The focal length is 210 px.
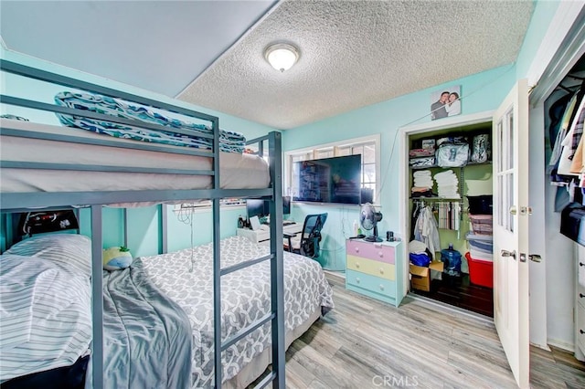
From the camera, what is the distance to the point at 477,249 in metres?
2.60

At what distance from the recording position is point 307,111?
3143 mm

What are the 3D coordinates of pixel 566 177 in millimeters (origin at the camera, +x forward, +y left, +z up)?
(1375, -1835, 113)

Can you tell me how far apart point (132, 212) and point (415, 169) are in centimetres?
377

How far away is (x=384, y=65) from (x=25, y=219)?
3487mm

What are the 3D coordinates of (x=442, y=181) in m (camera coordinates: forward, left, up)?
(2.89, -2.12, 0.19)

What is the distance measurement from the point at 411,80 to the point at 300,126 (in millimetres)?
1949

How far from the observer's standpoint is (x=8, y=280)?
811 millimetres

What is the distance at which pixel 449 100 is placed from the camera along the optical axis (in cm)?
231

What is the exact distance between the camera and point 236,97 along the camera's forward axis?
2.65m

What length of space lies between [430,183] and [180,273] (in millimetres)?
3236

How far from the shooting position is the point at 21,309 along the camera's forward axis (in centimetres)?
71

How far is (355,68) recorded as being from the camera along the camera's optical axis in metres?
2.06

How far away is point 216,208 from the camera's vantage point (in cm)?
103

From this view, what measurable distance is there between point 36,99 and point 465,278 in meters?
5.42

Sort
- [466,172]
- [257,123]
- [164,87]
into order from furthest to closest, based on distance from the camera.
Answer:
[257,123]
[466,172]
[164,87]

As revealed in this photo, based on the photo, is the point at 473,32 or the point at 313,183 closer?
the point at 473,32

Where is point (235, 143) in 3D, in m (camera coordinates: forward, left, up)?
(1.13, 0.32, 0.28)

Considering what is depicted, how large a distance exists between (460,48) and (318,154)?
2168mm

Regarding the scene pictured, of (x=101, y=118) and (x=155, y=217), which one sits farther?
(x=155, y=217)

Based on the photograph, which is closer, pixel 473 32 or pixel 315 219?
pixel 473 32

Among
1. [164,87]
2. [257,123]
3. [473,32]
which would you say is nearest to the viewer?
[473,32]

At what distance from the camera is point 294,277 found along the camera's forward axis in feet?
5.90
